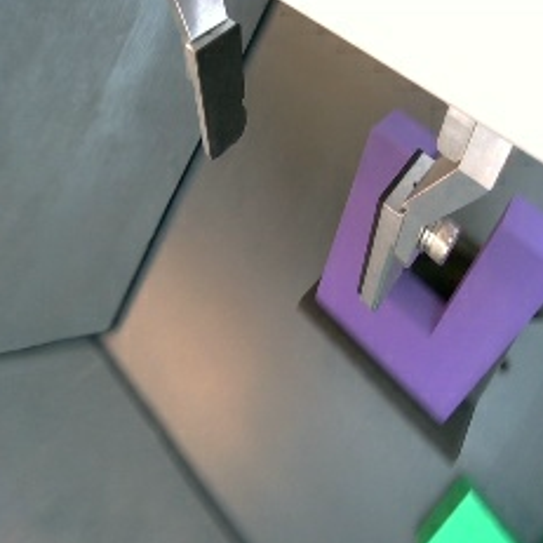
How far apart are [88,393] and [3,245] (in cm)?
11.7

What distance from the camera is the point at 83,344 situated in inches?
13.91

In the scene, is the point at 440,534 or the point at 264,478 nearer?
the point at 440,534

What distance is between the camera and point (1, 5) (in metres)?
0.268

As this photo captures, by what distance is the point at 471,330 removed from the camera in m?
0.188

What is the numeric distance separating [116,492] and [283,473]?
134 mm

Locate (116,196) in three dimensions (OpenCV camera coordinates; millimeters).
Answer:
(-135, -49, 319)

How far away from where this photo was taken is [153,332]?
0.336 meters

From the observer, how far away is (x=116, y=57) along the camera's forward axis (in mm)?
294

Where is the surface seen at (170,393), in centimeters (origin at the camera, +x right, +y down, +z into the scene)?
(-9.0, 8.2, 32.5)

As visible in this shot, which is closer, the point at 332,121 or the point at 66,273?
the point at 332,121

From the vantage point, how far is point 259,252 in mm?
306

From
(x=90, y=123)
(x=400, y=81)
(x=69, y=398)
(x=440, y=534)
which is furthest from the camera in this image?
(x=69, y=398)

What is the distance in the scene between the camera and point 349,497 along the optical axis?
265mm

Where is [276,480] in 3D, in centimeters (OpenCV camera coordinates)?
(0.4, 12.4, 28.5)

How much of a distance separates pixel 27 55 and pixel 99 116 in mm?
57

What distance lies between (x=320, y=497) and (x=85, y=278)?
0.802 feet

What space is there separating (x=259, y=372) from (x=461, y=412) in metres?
0.147

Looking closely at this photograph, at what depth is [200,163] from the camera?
13.07 inches

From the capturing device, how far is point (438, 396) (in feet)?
0.707

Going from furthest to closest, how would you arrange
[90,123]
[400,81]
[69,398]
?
[69,398], [90,123], [400,81]

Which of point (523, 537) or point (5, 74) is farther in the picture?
point (5, 74)

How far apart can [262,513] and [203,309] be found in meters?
0.134
